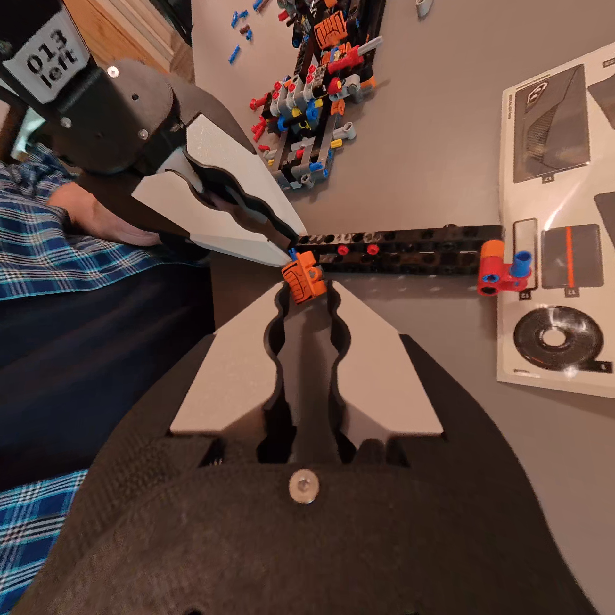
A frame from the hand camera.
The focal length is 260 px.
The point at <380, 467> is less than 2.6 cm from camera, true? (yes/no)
no

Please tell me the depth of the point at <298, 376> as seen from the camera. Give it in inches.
about 6.4 in

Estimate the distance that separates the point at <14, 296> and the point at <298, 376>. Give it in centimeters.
about 18.4 cm

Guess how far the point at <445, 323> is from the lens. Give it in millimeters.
about 123 mm

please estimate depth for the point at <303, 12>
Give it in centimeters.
about 19.7 cm

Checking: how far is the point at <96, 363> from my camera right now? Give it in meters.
about 0.175 m

